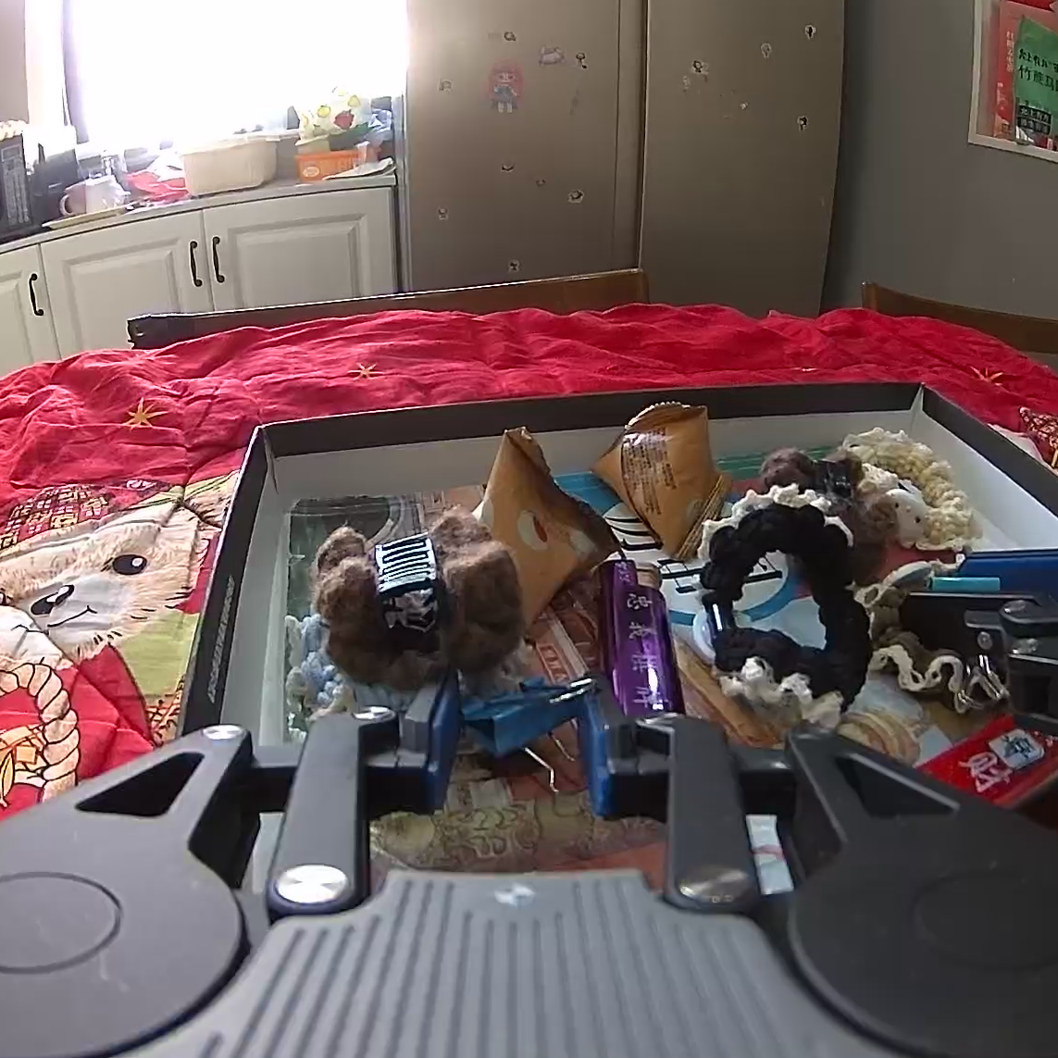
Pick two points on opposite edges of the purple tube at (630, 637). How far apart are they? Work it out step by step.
Real span ≈ 2.1 cm
Endpoints: (600, 643), (670, 631)
Apparent span = √((670 − 600)² + (643 − 631)²) = 71 px
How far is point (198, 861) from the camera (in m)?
0.06
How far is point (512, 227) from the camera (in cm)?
121.3
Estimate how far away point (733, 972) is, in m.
0.05
